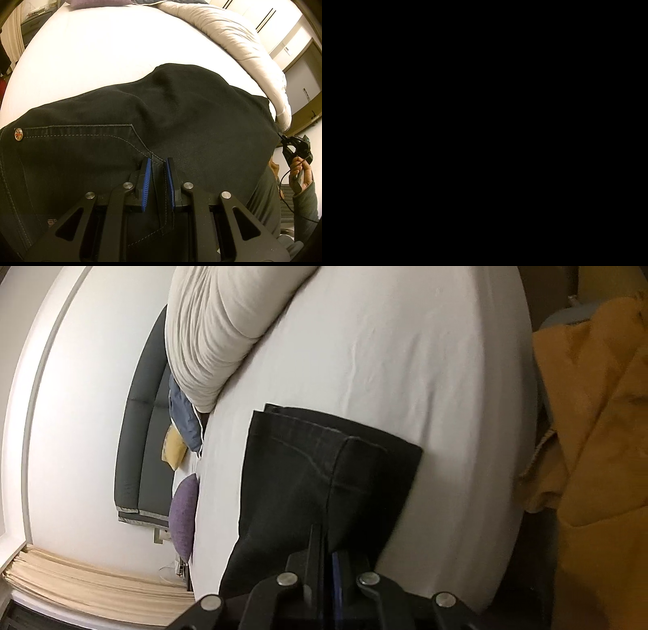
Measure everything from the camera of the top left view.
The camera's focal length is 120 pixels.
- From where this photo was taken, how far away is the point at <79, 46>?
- 7.2 inches
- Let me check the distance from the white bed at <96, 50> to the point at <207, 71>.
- 9.2 inches
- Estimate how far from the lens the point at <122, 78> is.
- 7.2 inches
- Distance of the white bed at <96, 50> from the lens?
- 7.6 inches
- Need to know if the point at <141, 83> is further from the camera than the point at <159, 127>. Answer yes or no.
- yes
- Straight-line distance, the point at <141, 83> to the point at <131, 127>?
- 3.1 inches
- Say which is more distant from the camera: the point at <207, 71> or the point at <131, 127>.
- the point at <207, 71>
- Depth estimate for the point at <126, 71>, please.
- 7.6 inches
